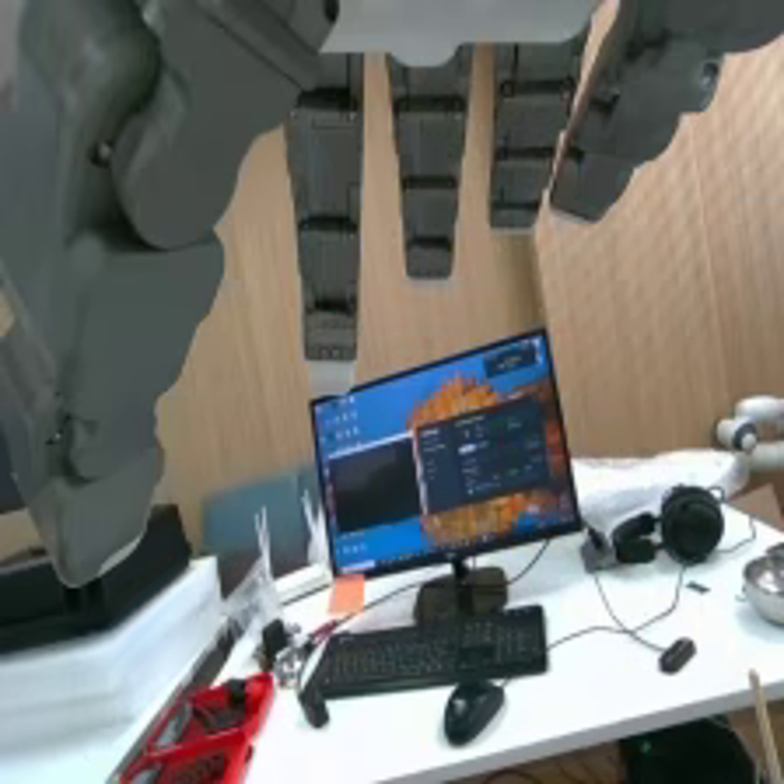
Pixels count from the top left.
(1) Need the monitor at 456,460's length.
(A) 8.3 inches
(B) 13.3 inches
(C) 34.2 inches
(D) 21.3 inches
Solution: (D) 21.3 inches
(2) Guess how far the monitor at 456,460 is from the lens.
(A) 41.5 inches
(B) 25.0 inches
Solution: (A) 41.5 inches
